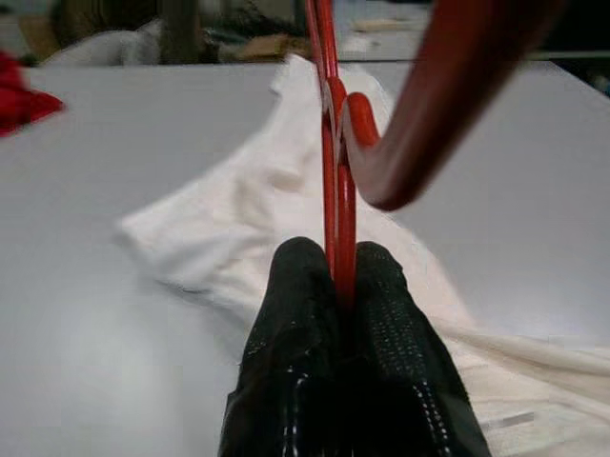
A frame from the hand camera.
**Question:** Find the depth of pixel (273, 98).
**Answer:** roughly 57.1 cm

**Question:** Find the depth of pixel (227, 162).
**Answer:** roughly 40.8 cm

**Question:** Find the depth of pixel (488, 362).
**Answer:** roughly 22.7 cm

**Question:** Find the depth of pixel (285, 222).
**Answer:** roughly 31.2 cm

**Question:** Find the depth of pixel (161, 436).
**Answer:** roughly 20.3 cm

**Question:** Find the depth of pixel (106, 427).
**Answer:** roughly 20.7 cm

